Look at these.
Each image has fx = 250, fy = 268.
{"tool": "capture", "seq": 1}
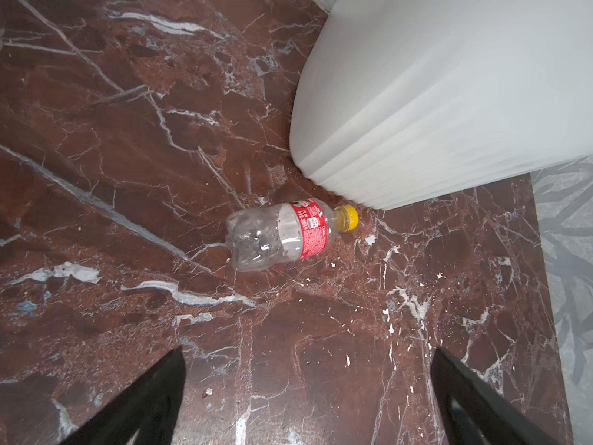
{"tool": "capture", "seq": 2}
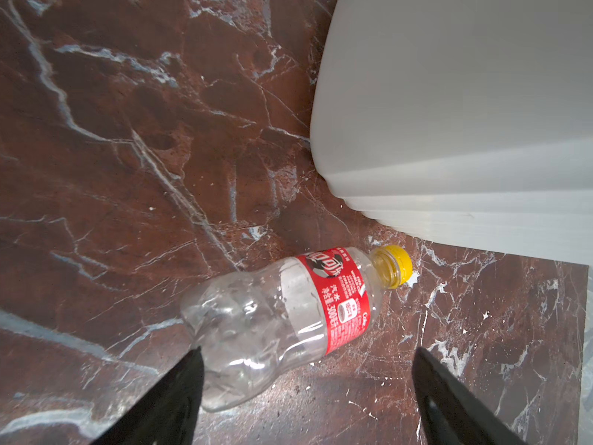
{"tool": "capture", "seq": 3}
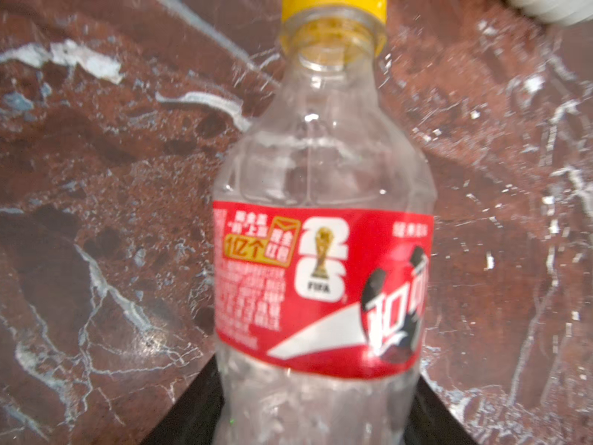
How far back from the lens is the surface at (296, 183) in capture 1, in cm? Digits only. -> 33.7
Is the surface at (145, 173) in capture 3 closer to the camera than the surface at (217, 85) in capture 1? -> Yes
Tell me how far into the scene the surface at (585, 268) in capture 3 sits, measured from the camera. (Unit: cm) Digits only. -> 22.6
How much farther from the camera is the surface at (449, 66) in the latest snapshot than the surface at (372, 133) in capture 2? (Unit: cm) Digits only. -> 6.7
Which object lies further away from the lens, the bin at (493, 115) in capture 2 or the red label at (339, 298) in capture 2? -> red label
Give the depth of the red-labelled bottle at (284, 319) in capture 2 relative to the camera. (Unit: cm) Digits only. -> 12.7
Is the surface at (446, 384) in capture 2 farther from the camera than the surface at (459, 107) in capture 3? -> No
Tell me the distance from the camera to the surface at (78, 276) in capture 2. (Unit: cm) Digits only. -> 13.8
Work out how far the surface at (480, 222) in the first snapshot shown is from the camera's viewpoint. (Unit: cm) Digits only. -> 50.9
